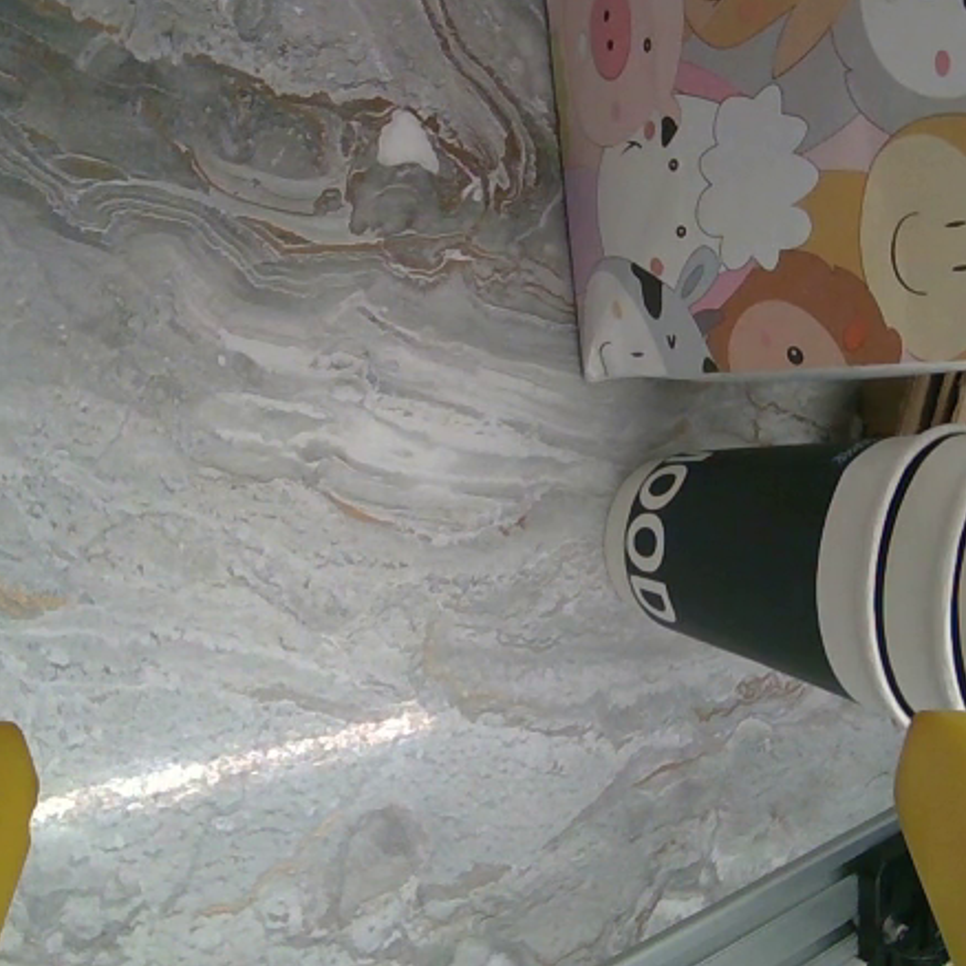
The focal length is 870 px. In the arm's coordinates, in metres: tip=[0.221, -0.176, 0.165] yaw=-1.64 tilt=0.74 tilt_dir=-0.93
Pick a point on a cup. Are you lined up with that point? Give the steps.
Cup: pixel (914, 625)
Where the gripper would land, going straight down: (116, 581)
Error right in the image ≈ 0.158 m
Error up in the image ≈ -0.009 m
Image right, in the arm's axes = (cos(yaw), sin(yaw)) = (cos(-1.64), sin(-1.64)) = (-0.069, -0.998)
Image up, in the arm's axes = (-sin(yaw), cos(yaw)) = (0.998, -0.069)
Move = error right × image right + error up × image up = 0.158 × (-0.069, -0.998) + (-0.009) × (0.998, -0.069) = (-0.020, -0.157) m
Goal = tip + move = (0.221, -0.176) + (-0.020, -0.157) = (0.201, -0.333) m
Distance to move = √((-0.020)² + (-0.157)²) = 0.158 m
Lined up (within 0.02 m)? 0.158 ≥ 0.02, so no
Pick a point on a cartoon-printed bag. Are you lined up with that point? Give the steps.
Cartoon-printed bag: pixel (850, 131)
Where the gripper would land, going straight down: (116, 581)
Error right in the image ≈ 0.133 m
Error up in the image ≈ 0.107 m
Image right, in the arm's axes = (cos(yaw), sin(yaw)) = (cos(-1.64), sin(-1.64)) = (-0.069, -0.998)
Image up, in the arm's axes = (-sin(yaw), cos(yaw)) = (0.998, -0.069)
Move = error right × image right + error up × image up = 0.133 × (-0.069, -0.998) + 0.107 × (0.998, -0.069) = (0.098, -0.140) m
Goal = tip + move = (0.221, -0.176) + (0.098, -0.140) = (0.319, -0.316) m
Distance to move = √(0.098² + (-0.140)²) = 0.171 m
Lined up (within 0.02 m)? 0.171 ≥ 0.02, so no
